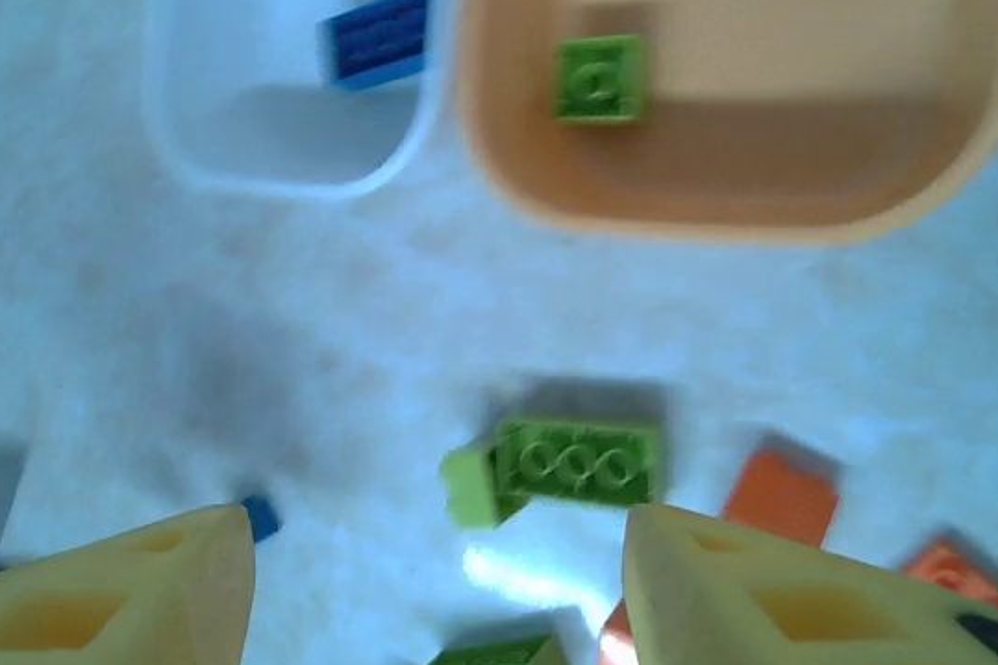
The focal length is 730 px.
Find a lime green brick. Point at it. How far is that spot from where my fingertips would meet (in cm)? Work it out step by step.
Where the fingertips would meet: pixel (438, 540), depth ~ 9.3 cm
Lime green brick: pixel (602, 78), depth ~ 27.8 cm
Ahead = object depth - fingertip depth = 27.8 - 9.3 = 18.5 cm
Right of the fingertips ~ 6.4 cm
Down from the fingertips ~ -10.7 cm
Distance = sqrt(ahead**2 + right**2 + down**2) = sqrt(18.5**2 + 6.4**2 + (-10.7)**2) = 22.3 cm
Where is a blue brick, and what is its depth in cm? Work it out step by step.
Position in the image: (380, 36)
Edges: (371, 2), (396, 79)
Apparent size = sqrt((396 - 371)**2 + (79 - 2)**2) = 81 px
True size ~ 3.7 cm
Distance = focal length * true size / apparent size = 730 * 3.7 / 81 = 33.3 cm
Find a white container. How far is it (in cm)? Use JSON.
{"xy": [286, 145], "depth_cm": 38.7}
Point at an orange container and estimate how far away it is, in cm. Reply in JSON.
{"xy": [711, 193], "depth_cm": 27.7}
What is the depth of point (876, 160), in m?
0.250
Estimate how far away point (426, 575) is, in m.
0.349
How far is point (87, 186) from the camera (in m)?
0.480
